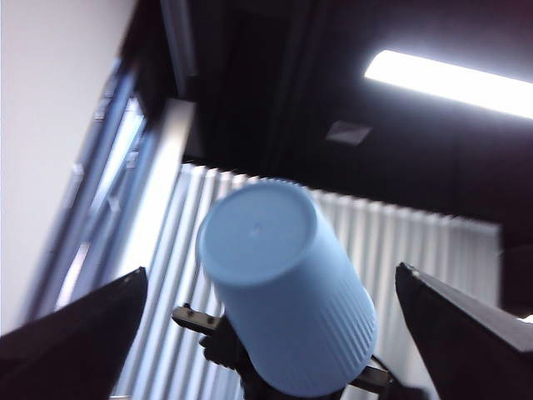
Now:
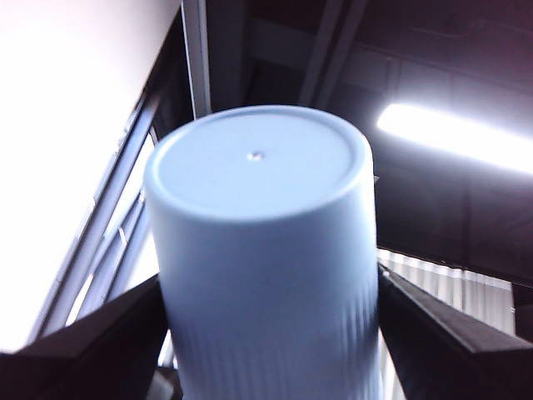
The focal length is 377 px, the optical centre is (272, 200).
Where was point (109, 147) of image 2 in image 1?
[88, 115]
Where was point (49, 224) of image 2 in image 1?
[35, 197]
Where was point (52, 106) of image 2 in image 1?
[22, 76]
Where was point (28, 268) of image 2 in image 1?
[19, 242]
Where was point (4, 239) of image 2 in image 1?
out of view
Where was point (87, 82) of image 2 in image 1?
[56, 48]
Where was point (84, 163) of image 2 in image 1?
[64, 133]
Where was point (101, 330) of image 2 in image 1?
on the gripper
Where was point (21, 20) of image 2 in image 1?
out of view
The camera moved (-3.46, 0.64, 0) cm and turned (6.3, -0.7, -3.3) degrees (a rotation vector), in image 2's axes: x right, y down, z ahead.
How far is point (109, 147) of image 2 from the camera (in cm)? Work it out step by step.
Same point in image 1: (88, 115)
Lens distortion: small
Corrected for the turn = (88, 115) rotated by (-6.3, 0.7, 3.3) degrees = (101, 148)
Disparity in x = 101 - 109 = -8 px, too small to triangulate
Estimated depth ≈ 170.0 cm
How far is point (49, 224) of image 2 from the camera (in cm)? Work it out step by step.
Same point in image 1: (35, 197)
Lens distortion: small
Corrected for the turn = (35, 197) rotated by (-6.3, 0.7, 3.3) degrees = (40, 225)
Disparity in x = 40 - 49 = -9 px, too small to triangulate
Estimated depth ≈ 136.2 cm
